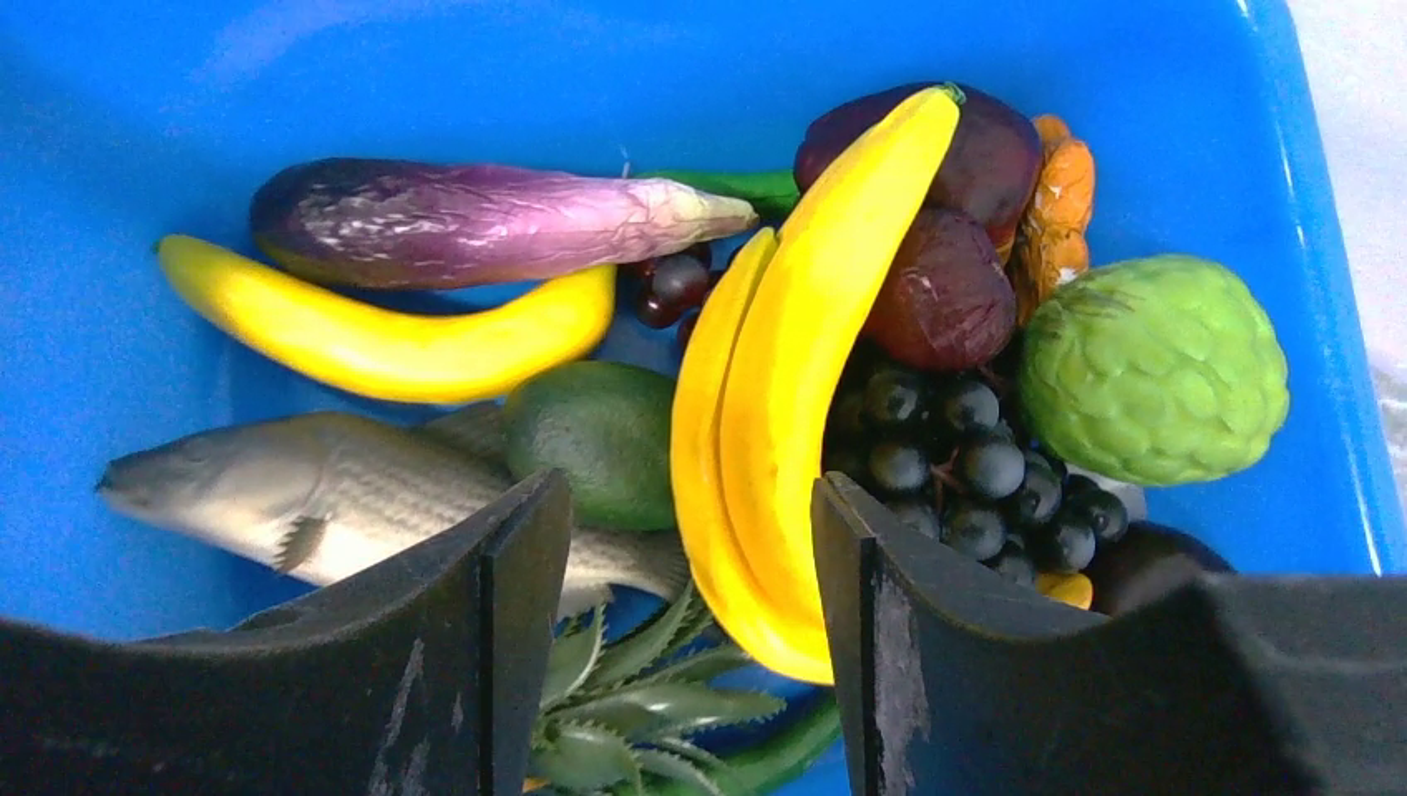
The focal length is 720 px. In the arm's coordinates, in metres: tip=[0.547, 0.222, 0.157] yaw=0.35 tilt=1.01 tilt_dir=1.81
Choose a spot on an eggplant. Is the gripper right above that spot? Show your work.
Eggplant: at (369, 223)
Where the gripper would land: (651, 487)
Offset right in the image ≈ -0.093 m
Offset up in the image ≈ 0.084 m
Image right, in the arm's axes = (cos(yaw), sin(yaw)) = (cos(0.35), sin(0.35)) = (0.939, 0.343)
Image up, in the arm's axes = (-sin(yaw), cos(yaw)) = (-0.343, 0.939)
Move = offset right * image right + offset up * image up = -0.093 * (0.939, 0.343) + 0.084 * (-0.343, 0.939) = (-0.116, 0.047) m
Target = tip + move = (0.547, 0.222) + (-0.116, 0.047) = (0.431, 0.269) m
Distance to move = sqrt((-0.116)^2 + 0.047^2) = 0.125 m
Lined up (within 0.02 m)? 0.125 >= 0.02, so no
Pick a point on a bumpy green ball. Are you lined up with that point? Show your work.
Bumpy green ball: at (1155, 397)
Where the gripper would land: (651, 487)
Offset right in the image ≈ 0.133 m
Offset up in the image ≈ 0.026 m
Image right, in the arm's axes = (cos(yaw), sin(yaw)) = (cos(0.35), sin(0.35)) = (0.939, 0.343)
Image up, in the arm's axes = (-sin(yaw), cos(yaw)) = (-0.343, 0.939)
Move = offset right * image right + offset up * image up = 0.133 * (0.939, 0.343) + 0.026 * (-0.343, 0.939) = (0.116, 0.070) m
Target = tip + move = (0.547, 0.222) + (0.116, 0.070) = (0.663, 0.292) m
Distance to move = sqrt(0.116^2 + 0.070^2) = 0.135 m
Lined up (within 0.02 m)? 0.135 >= 0.02, so no
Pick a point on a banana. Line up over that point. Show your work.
Banana: at (389, 355)
Where the gripper would land: (651, 487)
Offset right in the image ≈ -0.088 m
Offset up in the image ≈ 0.044 m
Image right, in the arm's axes = (cos(yaw), sin(yaw)) = (cos(0.35), sin(0.35)) = (0.939, 0.343)
Image up, in the arm's axes = (-sin(yaw), cos(yaw)) = (-0.343, 0.939)
Move = offset right * image right + offset up * image up = -0.088 * (0.939, 0.343) + 0.044 * (-0.343, 0.939) = (-0.098, 0.011) m
Target = tip + move = (0.547, 0.222) + (-0.098, 0.011) = (0.449, 0.233) m
Distance to move = sqrt((-0.098)^2 + 0.011^2) = 0.099 m
Lined up before moving (within 0.02 m)? 0.099 >= 0.02, so no
